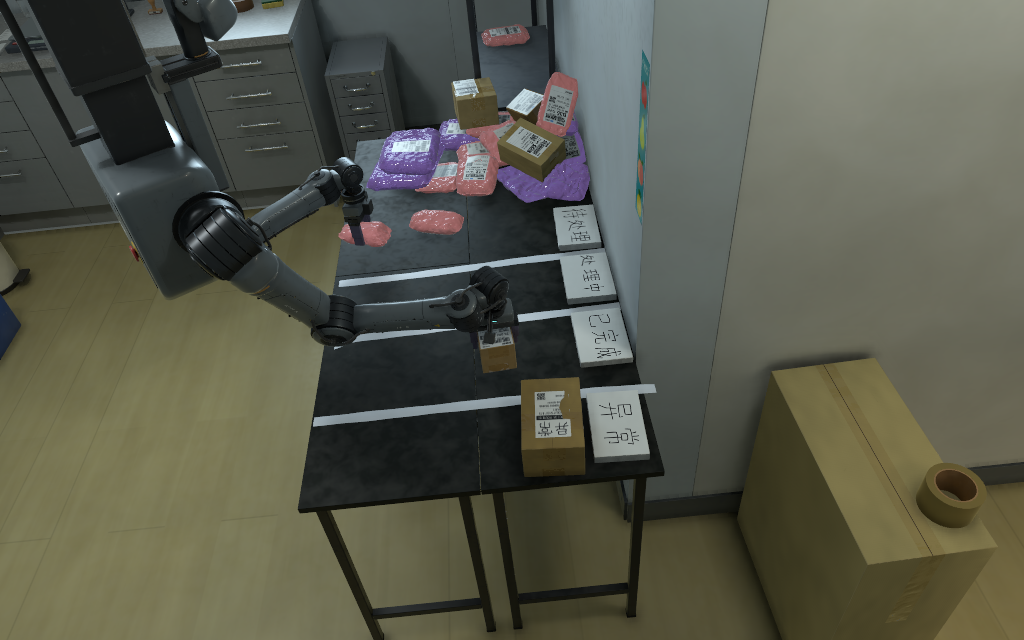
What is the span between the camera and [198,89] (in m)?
3.367

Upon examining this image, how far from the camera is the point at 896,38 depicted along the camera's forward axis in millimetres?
1364

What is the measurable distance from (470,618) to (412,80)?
285.4 cm

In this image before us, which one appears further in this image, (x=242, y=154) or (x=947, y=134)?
(x=242, y=154)

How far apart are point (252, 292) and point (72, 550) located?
1.640m

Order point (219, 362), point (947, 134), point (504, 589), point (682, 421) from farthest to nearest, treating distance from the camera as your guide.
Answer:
1. point (219, 362)
2. point (504, 589)
3. point (682, 421)
4. point (947, 134)

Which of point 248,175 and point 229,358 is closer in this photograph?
point 229,358

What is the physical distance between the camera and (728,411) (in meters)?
2.053

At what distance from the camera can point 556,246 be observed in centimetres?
224.5

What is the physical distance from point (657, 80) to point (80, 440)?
2.521 m

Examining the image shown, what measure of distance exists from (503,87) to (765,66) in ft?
5.515

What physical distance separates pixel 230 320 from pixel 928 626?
2.746 metres

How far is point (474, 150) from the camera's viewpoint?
2597mm

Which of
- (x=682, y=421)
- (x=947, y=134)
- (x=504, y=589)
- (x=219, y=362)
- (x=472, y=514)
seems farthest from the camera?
(x=219, y=362)

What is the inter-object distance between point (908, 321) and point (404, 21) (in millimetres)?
2898

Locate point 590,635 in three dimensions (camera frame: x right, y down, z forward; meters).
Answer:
(0.222, 0.894, 2.125)

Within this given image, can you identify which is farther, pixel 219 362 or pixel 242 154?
pixel 242 154

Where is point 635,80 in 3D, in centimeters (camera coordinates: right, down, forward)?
(25.1, -48.6, 152.2)

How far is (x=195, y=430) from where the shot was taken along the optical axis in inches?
110.19

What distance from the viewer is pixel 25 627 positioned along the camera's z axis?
7.452 ft

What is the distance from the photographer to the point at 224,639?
2.197 metres

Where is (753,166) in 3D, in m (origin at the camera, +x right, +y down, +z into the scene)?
(0.492, -0.312, 1.527)

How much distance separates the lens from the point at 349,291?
2162mm
